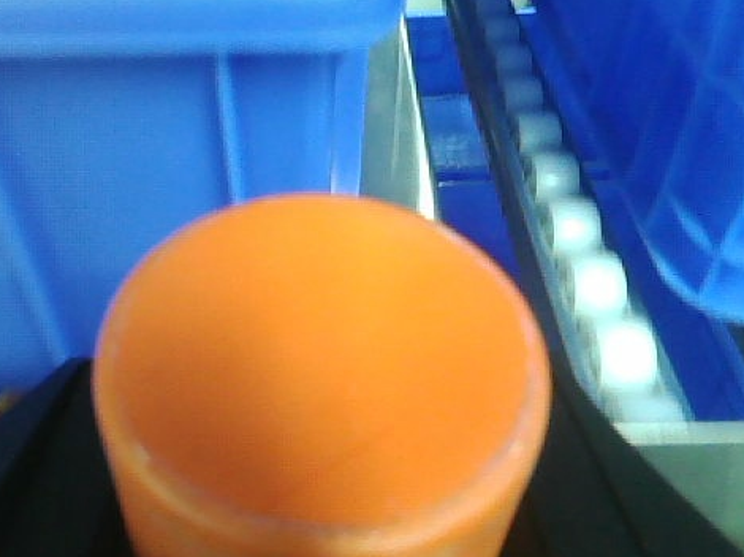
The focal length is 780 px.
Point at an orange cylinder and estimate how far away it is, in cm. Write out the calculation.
Pixel: (318, 363)
Opposite edges: (92, 395), (550, 395)
Size in the image = 550 - 92 = 458 px
Physical size: about 4.4 cm
Distance = focal length * physical size / size in the image = 780 * 4.4 / 458 = 7.5 cm
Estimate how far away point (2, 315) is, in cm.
24.8
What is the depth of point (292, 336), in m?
0.080
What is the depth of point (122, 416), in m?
0.072
